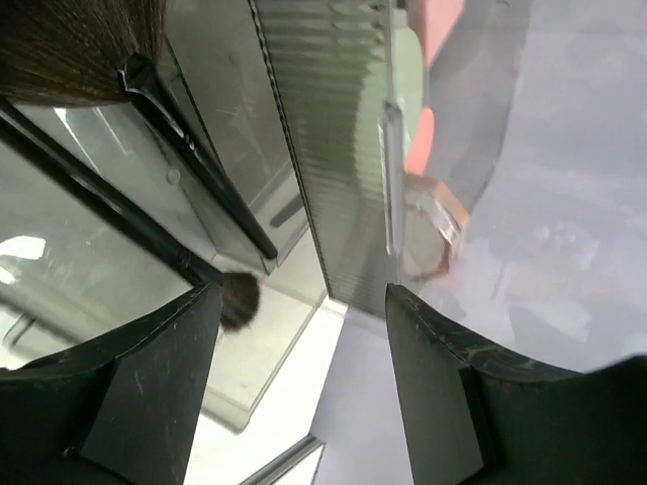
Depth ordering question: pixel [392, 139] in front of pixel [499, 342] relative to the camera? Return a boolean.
True
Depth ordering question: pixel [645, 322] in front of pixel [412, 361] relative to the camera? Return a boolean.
False
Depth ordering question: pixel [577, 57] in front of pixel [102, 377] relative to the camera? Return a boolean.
False
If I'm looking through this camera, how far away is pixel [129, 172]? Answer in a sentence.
The range from the camera to pixel [129, 172] is 23.4 cm.
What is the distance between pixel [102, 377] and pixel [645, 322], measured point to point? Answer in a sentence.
As the crow flies, pixel [102, 377] to pixel [645, 322] is 64.7 cm.
